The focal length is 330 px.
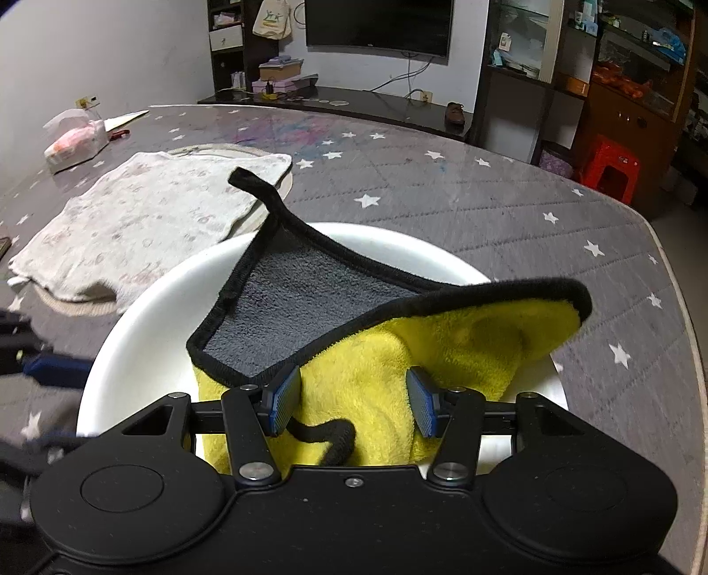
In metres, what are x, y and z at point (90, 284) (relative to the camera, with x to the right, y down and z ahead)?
(-0.203, -0.006, 0.196)

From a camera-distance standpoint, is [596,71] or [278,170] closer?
[278,170]

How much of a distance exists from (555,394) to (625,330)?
0.482 ft

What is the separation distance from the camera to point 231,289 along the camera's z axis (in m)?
0.174

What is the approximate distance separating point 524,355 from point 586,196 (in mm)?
381

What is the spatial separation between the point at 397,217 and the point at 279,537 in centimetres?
26.7

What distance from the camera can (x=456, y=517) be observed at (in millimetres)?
44

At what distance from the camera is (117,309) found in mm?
185

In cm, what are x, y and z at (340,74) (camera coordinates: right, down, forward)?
(-9.4, -159.0, 203.7)

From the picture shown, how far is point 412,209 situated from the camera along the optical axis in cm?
29.2

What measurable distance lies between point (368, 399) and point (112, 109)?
2335 mm

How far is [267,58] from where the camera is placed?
2000 mm

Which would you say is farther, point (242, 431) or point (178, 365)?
point (178, 365)

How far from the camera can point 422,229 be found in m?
0.271

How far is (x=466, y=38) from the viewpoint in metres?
1.499

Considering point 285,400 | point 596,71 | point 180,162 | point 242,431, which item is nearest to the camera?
point 242,431

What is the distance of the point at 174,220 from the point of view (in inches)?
11.01

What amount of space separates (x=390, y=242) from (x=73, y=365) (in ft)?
0.619

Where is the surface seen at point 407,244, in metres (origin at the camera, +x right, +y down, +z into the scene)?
(0.031, -0.028, 0.189)

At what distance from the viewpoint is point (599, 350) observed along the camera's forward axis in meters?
0.186

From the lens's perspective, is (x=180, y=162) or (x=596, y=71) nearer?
(x=180, y=162)

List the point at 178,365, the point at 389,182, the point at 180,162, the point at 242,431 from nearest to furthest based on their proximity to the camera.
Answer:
the point at 242,431 < the point at 178,365 < the point at 389,182 < the point at 180,162

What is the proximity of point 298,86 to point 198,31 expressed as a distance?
37.22 inches
